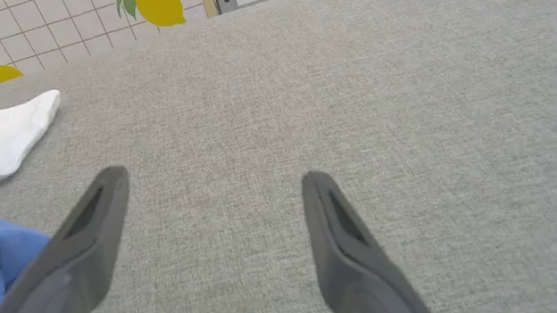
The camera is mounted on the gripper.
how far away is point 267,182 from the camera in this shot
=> Roughly 18.4 cm
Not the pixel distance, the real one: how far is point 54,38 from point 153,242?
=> Roughly 75.6 cm
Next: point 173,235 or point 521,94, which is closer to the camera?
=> Point 173,235
